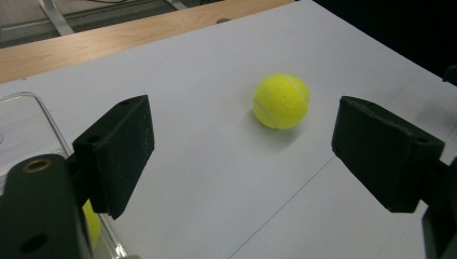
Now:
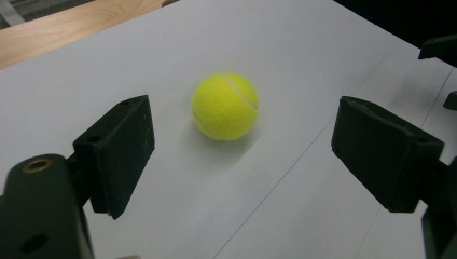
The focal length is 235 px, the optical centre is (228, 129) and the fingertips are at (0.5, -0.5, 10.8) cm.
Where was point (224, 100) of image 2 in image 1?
[286, 92]
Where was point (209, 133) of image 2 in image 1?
[267, 120]
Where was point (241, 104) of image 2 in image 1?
[299, 97]
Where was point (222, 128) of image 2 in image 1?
[281, 115]
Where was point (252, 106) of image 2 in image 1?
[306, 100]
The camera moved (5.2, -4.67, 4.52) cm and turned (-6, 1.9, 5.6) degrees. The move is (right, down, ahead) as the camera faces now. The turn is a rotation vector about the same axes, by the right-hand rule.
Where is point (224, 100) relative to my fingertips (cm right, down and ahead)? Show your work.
In image 1: (286, 92)
Lens distortion: small
Corrected for the turn = (286, 92) rotated by (6, -1.9, -5.6) degrees = (274, 61)
Disparity in x = 274 − 224 = 50 px
Pixels from centre = 274 − 228 = 46 px
Depth = (focal length × move right − pixels from centre × move ahead) / disparity = (235 × 5.2 − 46 × 4.52) / 50 = (1222 − 207.92) / 50 = 1014.08 / 50 = 20.3 cm
Right of the camera = (x − centre x) × depth / focal length = (224 − 228) × 20.3 / 235 = -0.3 cm
Down from the camera = (y − centre y) × depth / focal length = (100 − 129) × 20.3 / 235 = -2.5 cm
From the fingertips = (right, down, depth) − fingertips = (-0.3, -2.5, 20.3) − (0.5, -0.5, 10.8) = (-0.8, -2.0, 9.5) cm
Would the fingertips close on that exact spot? no
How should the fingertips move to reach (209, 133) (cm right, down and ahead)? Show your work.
In image 1: (267, 120)
Lens distortion: small
Corrected for the turn = (267, 120) rotated by (6, -1.9, -5.6) degrees = (257, 92)
Disparity in x = 257 − 209 = 48 px
Pixels from centre = 257 − 228 = 29 px
Depth = (focal length × move right − pixels from centre × move ahead) / disparity = (235 × 5.2 − 29 × 4.52) / 48 = (1222 − 131.08) / 48 = 1090.92 / 48 = 22.7 cm
Right of the camera = (x − centre x) × depth / focal length = (209 − 228) × 22.7 / 235 = -1.8 cm
Down from the camera = (y − centre y) × depth / focal length = (133 − 129) × 22.7 / 235 = 0.4 cm
From the fingertips = (right, down, depth) − fingertips = (-1.8, 0.4, 22.7) − (0.5, -0.5, 10.8) = (-2.3, 0.9, 11.9) cm
Would the fingertips close on that exact spot? no
